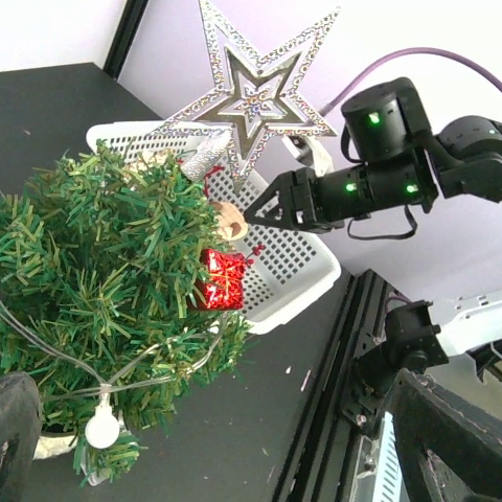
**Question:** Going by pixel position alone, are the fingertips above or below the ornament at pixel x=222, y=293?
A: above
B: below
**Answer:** B

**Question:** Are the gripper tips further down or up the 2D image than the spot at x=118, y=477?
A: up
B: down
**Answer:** A

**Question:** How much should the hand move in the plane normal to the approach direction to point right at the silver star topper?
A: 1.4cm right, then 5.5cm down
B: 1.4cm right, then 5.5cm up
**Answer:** B

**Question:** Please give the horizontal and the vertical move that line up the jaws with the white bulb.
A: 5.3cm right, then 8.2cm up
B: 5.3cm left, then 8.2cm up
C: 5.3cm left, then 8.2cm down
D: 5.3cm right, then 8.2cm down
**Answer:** C

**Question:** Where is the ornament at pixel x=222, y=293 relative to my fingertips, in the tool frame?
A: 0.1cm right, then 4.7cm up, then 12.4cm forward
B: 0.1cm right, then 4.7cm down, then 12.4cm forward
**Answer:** B

